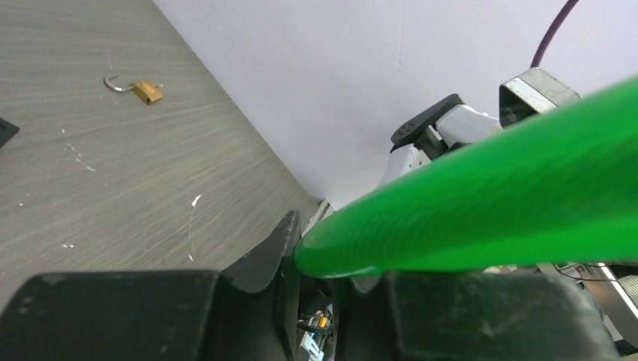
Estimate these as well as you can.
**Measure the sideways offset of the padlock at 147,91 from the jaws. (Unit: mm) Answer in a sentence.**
Taken left-right from the claw, the padlock at 147,91 is located 247 mm to the left.

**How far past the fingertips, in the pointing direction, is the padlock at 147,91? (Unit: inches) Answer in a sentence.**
Depth-wise, along the approach, the padlock at 147,91 lies in front of the fingers by 12.7 in.

